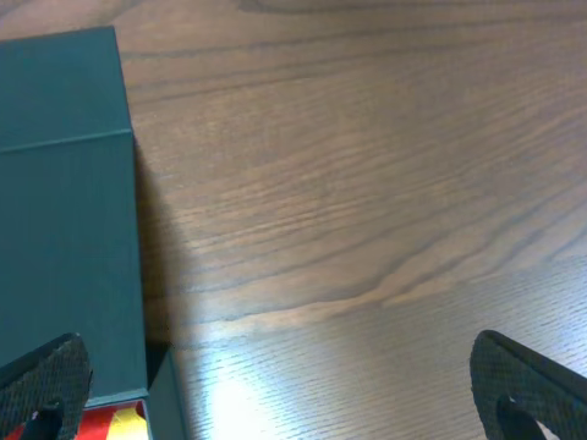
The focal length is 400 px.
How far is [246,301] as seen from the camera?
0.31m

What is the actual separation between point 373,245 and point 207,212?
13.5 cm

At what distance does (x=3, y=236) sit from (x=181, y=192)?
0.397 ft

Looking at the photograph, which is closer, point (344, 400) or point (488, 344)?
point (488, 344)

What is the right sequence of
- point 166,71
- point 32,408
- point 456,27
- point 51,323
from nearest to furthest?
point 32,408 → point 51,323 → point 166,71 → point 456,27

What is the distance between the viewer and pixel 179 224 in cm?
30.1

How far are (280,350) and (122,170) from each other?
184 mm

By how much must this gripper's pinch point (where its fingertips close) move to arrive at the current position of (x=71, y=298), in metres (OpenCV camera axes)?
(-0.131, 0.014, 0.140)

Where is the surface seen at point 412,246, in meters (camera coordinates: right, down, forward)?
(0.097, 0.022, 0.329)

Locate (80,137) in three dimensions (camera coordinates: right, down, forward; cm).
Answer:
(-15.9, -6.1, 28.6)

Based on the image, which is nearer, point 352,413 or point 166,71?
point 166,71

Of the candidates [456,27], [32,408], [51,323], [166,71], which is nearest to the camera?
[32,408]

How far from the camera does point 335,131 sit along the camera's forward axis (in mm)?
314

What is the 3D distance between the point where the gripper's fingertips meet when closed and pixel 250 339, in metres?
0.23

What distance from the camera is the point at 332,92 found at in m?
0.31

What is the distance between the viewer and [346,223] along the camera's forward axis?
320 mm

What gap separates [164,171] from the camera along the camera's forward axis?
29.7cm

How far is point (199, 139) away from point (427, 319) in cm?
23.5

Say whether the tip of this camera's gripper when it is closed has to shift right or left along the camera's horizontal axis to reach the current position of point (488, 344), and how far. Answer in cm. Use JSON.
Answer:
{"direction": "right", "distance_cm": 4.8}

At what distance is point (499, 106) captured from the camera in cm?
33.3

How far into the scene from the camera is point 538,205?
1.126 feet

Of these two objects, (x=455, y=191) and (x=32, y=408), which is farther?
(x=455, y=191)

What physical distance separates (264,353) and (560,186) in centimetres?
28.5

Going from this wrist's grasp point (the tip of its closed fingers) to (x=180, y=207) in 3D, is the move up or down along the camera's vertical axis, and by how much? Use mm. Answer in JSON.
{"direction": "up", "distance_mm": 44}

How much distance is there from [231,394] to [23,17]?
32.5cm

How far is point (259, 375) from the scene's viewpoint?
1.044ft

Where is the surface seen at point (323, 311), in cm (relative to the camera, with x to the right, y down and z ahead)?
(2.4, 7.4, 32.2)
